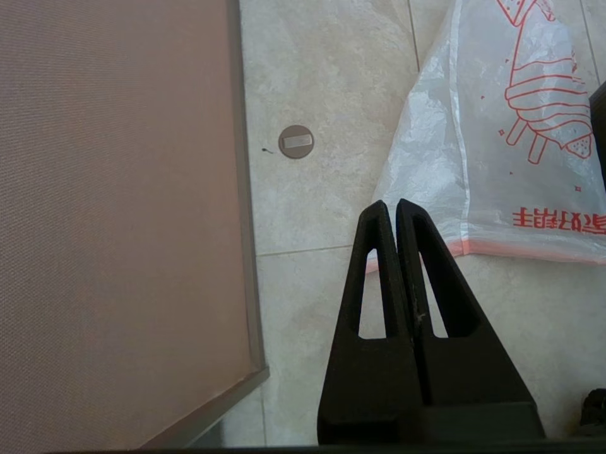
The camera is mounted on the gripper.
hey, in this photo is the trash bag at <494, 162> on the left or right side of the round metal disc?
right
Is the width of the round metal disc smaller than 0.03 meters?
no
